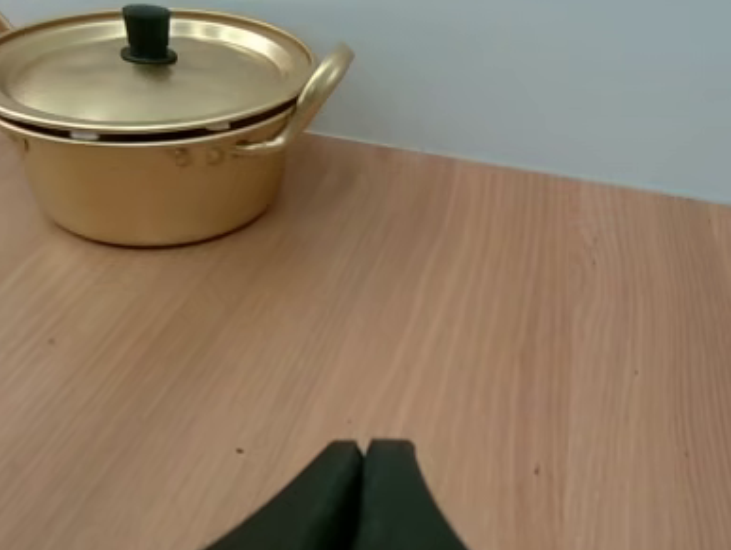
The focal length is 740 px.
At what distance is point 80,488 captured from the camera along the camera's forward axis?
267mm

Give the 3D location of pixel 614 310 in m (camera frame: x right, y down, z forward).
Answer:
(0.126, 0.018, 0.358)

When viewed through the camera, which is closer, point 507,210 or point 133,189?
point 133,189

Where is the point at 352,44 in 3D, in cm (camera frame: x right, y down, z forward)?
(-0.8, -14.5, 46.4)

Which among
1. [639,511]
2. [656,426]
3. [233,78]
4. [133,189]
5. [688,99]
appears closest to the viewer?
[639,511]

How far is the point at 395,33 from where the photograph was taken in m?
0.451

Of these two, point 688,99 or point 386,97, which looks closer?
point 688,99

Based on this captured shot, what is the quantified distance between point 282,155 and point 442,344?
0.138 meters

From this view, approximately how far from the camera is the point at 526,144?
0.468 metres

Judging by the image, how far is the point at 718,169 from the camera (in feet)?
1.447

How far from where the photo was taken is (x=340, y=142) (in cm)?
49.5

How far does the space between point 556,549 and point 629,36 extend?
299 millimetres

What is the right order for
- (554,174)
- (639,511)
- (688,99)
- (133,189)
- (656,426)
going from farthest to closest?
(554,174) > (688,99) > (133,189) > (656,426) > (639,511)

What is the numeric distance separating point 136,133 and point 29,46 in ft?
0.407

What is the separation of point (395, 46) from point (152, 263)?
201 millimetres

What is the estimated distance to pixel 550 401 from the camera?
306mm

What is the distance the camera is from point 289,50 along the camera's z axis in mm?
416

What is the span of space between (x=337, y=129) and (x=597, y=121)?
0.173 meters

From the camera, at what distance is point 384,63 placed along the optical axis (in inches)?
18.28

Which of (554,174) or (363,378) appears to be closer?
(363,378)

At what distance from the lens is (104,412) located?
0.296 meters

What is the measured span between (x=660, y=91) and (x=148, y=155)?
29.3 centimetres

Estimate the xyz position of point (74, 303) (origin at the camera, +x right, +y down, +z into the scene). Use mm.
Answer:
(-131, 13, 349)
